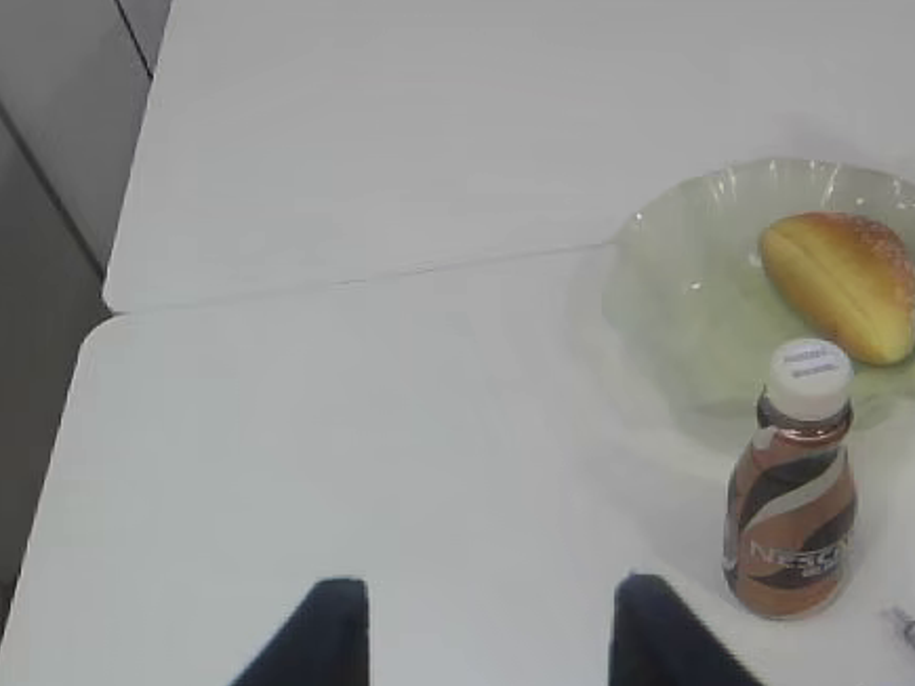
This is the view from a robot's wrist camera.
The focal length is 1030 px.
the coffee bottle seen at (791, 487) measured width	5.0 centimeters
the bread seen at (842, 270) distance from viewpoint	58.7 centimeters
